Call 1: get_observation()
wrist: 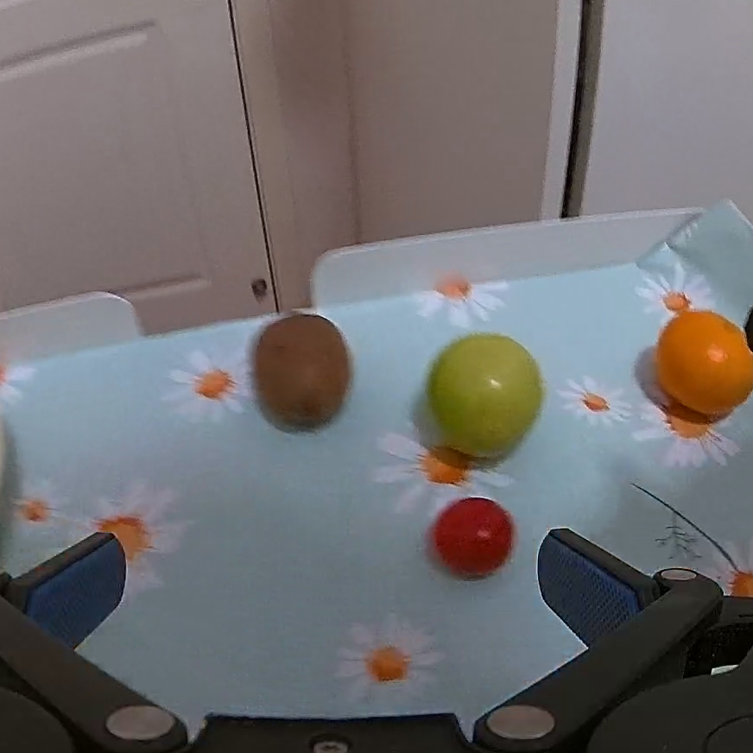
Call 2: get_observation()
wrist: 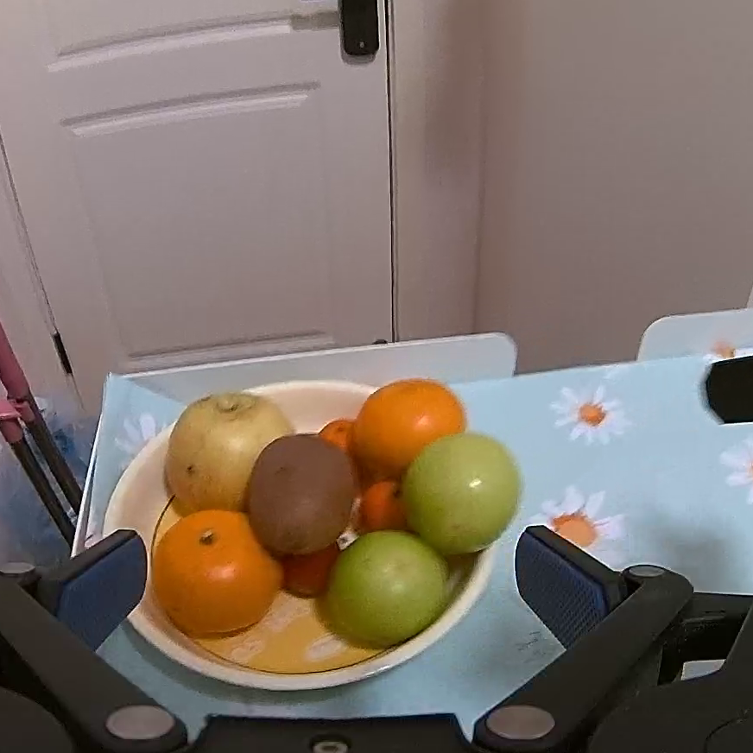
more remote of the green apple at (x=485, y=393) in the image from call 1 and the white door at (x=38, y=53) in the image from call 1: The white door
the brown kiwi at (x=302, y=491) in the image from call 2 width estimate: 5.1 cm
